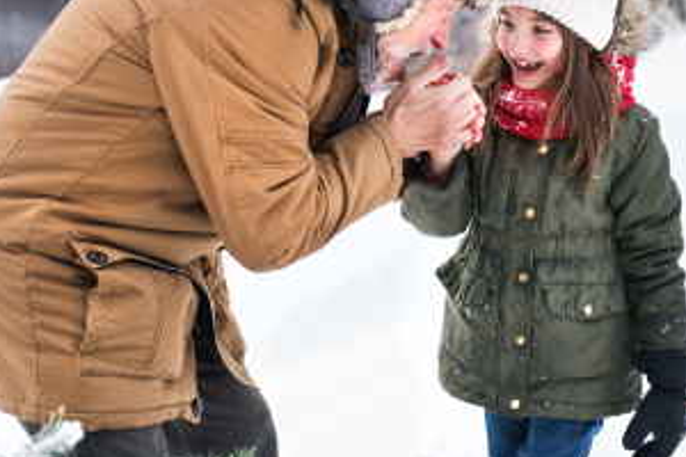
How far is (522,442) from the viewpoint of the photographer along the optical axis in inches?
96.5

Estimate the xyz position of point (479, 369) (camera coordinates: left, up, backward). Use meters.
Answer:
(-0.37, -0.38, -2.31)

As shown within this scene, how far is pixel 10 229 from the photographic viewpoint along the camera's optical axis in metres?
1.58

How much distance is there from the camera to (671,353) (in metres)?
2.10

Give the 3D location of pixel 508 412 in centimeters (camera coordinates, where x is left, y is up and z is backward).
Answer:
(-44, -48, -226)

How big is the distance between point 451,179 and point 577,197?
33 cm

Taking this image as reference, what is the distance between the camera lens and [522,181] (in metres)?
2.21

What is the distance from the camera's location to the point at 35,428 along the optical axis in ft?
5.60

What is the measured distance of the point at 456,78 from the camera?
1903 mm

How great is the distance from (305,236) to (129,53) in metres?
0.47

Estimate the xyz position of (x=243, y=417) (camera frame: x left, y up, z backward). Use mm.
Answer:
(238, -452, -2105)

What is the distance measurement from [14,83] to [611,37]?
1500mm

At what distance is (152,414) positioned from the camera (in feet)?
5.57

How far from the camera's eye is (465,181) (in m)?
2.20

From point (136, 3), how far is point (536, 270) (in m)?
1.24

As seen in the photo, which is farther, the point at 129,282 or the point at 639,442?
the point at 639,442

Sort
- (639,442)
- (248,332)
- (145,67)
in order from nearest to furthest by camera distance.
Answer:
(145,67)
(639,442)
(248,332)

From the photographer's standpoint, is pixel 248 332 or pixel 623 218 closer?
pixel 623 218

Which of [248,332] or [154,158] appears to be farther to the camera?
[248,332]

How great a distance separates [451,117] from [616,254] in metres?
0.66

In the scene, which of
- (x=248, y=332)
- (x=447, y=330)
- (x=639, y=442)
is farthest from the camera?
(x=248, y=332)

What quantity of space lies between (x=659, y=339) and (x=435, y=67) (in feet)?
2.94

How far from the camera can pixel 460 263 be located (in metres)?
2.41
